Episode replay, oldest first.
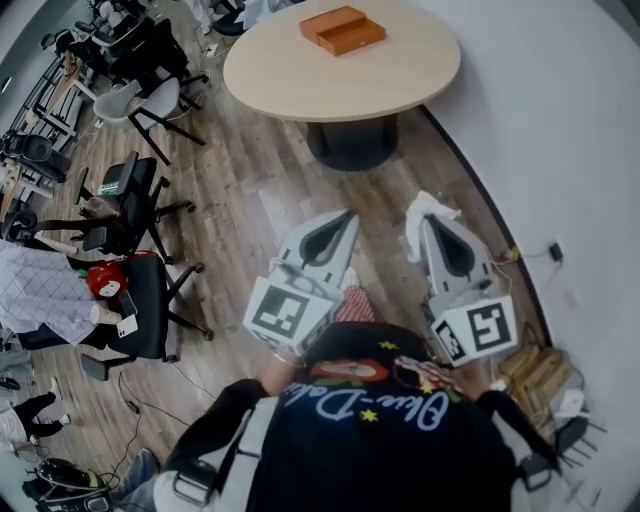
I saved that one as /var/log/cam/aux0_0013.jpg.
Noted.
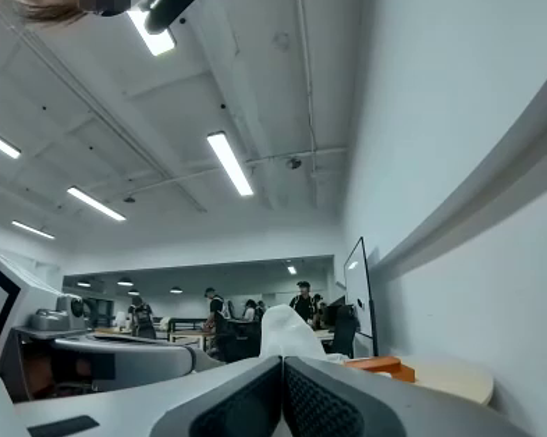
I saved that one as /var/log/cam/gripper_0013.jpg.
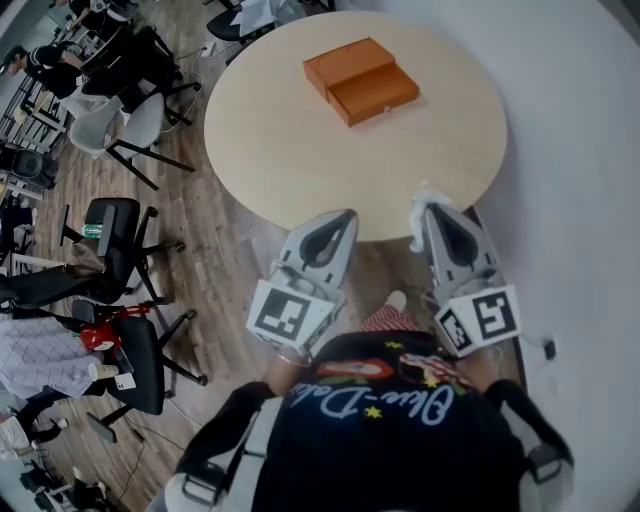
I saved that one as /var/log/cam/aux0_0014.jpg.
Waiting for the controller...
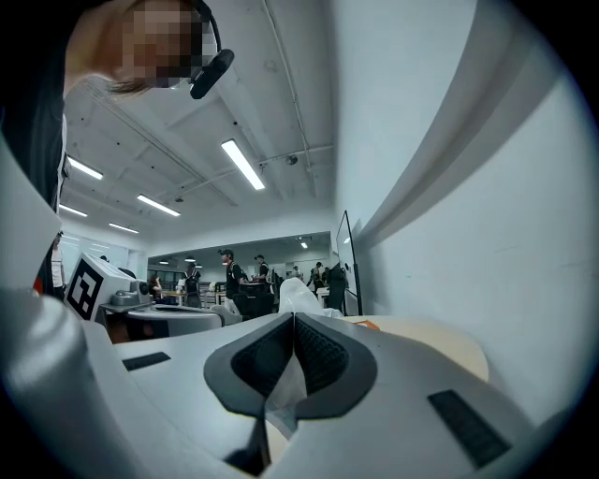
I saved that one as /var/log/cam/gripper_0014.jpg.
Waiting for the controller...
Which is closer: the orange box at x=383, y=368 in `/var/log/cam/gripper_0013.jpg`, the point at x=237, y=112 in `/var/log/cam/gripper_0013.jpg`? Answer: The orange box at x=383, y=368 in `/var/log/cam/gripper_0013.jpg`.
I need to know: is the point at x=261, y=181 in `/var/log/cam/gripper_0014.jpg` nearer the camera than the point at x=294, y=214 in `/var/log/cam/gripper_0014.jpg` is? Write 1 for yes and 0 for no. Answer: 1
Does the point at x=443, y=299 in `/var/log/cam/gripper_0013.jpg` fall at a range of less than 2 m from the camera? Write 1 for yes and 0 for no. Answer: 1
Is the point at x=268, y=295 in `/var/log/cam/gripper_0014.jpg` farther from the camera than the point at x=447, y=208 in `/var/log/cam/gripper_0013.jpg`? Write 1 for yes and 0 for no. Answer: 1
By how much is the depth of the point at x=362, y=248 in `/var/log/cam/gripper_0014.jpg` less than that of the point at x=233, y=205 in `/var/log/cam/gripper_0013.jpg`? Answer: 2.45 m.
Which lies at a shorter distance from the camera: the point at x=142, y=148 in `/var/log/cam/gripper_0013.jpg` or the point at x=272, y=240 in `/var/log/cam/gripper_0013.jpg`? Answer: The point at x=142, y=148 in `/var/log/cam/gripper_0013.jpg`.
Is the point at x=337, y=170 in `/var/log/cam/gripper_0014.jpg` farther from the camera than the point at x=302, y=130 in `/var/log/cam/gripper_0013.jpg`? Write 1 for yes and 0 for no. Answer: 0
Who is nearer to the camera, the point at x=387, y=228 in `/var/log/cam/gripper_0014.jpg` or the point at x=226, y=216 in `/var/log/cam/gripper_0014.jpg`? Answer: The point at x=387, y=228 in `/var/log/cam/gripper_0014.jpg`.
